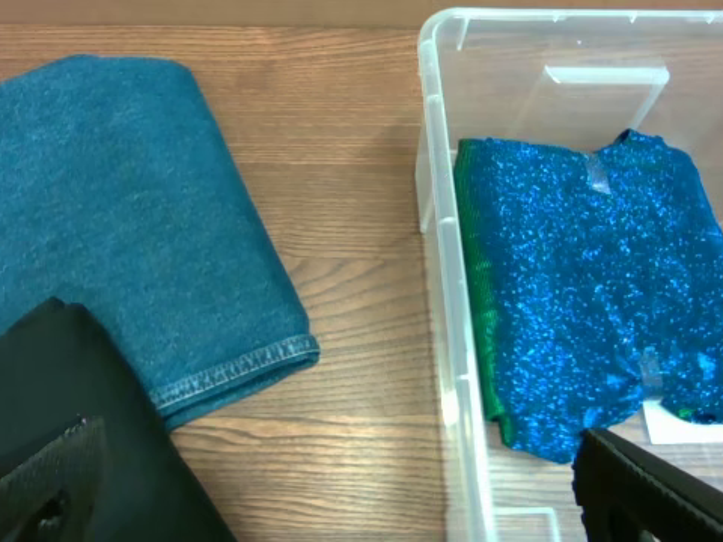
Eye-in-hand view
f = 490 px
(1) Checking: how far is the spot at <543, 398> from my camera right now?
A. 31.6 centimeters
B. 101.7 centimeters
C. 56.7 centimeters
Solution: A
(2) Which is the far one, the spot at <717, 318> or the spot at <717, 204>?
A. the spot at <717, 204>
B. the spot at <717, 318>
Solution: A
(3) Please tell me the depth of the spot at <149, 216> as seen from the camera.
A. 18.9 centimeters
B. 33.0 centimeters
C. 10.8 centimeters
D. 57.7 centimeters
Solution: B
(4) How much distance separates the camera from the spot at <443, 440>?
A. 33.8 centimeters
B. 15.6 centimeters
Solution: A
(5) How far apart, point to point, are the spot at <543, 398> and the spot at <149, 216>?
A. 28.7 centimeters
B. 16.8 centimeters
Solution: A
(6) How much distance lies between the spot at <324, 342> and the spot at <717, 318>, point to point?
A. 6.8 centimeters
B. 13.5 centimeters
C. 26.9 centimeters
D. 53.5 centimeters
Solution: C
